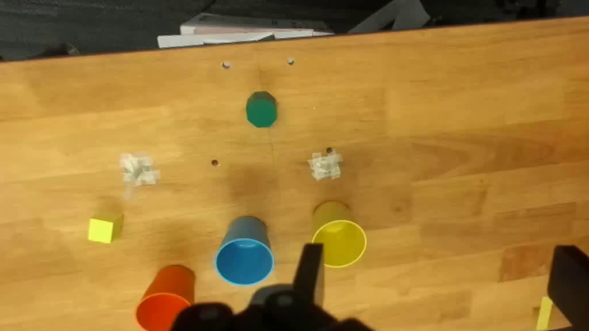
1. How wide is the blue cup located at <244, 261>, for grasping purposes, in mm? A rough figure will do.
approximately 73 millimetres
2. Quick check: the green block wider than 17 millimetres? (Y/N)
Y
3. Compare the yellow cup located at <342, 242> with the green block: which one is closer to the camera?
the green block
